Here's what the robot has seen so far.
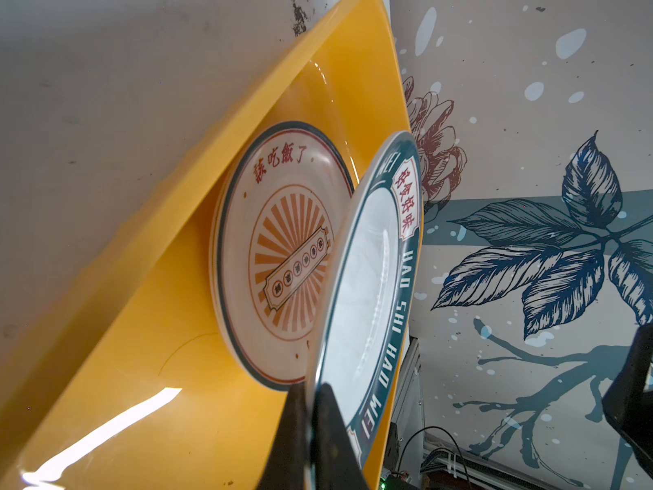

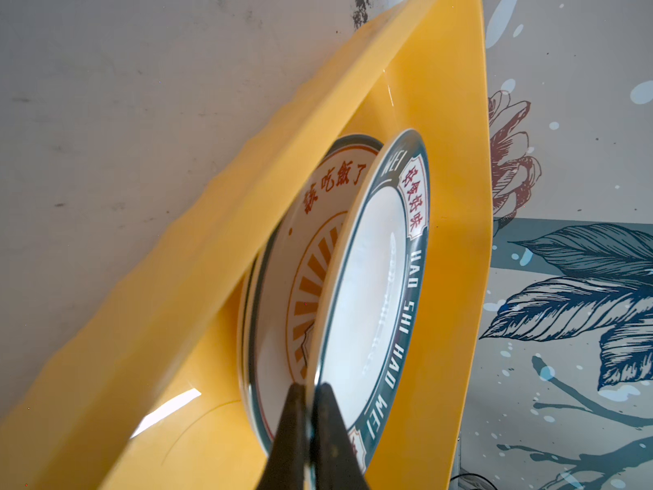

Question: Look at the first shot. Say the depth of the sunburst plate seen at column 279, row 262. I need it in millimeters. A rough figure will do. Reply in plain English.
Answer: The distance between the camera and the sunburst plate seen at column 279, row 262 comes out to 195 mm.

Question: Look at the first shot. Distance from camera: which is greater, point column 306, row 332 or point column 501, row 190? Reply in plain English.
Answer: Seen from the camera, of point column 306, row 332 and point column 501, row 190 the further one is point column 501, row 190.

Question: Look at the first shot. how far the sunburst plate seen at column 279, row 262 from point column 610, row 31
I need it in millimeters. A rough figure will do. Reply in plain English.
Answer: Measured point to point, the sunburst plate seen at column 279, row 262 and point column 610, row 31 are 526 mm apart.

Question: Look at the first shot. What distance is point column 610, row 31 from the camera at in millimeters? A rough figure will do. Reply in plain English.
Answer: In camera coordinates, point column 610, row 31 has a depth of 384 mm.

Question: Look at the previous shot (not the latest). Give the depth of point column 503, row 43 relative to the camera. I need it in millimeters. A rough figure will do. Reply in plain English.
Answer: From where the picture was taken, point column 503, row 43 is about 439 mm away.

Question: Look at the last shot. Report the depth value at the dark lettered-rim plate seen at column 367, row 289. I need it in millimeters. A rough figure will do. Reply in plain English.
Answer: The dark lettered-rim plate seen at column 367, row 289 has a depth from the camera of 172 mm.

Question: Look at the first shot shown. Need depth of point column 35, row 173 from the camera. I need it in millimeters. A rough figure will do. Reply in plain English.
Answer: From where the picture was taken, point column 35, row 173 is about 95 mm away.

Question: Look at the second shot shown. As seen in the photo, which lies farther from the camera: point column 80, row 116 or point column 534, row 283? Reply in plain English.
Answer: Depth comparison of point column 80, row 116 and point column 534, row 283: the farther is point column 534, row 283.

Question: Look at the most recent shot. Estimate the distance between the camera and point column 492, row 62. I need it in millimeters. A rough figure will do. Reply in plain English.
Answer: As far as I can tell, point column 492, row 62 is 437 mm from the camera.

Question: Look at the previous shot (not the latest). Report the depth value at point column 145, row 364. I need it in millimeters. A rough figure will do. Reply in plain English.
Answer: Point column 145, row 364 appears at a camera distance of 130 mm.

